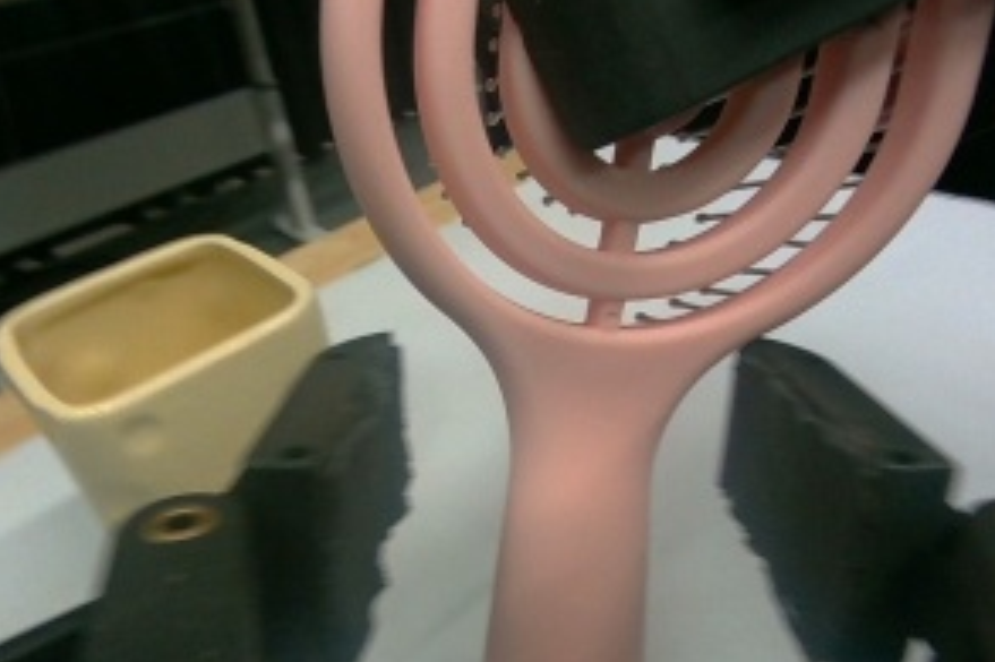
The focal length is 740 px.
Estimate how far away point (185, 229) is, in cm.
200.1
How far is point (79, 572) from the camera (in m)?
0.292
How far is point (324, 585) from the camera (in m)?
0.077
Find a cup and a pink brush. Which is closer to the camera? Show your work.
Cup: pixel (134, 395), depth ≈ 19.2 cm
Pink brush: pixel (599, 375), depth ≈ 9.5 cm
Compare the depths: 9.5 < 19.2
Answer: pink brush
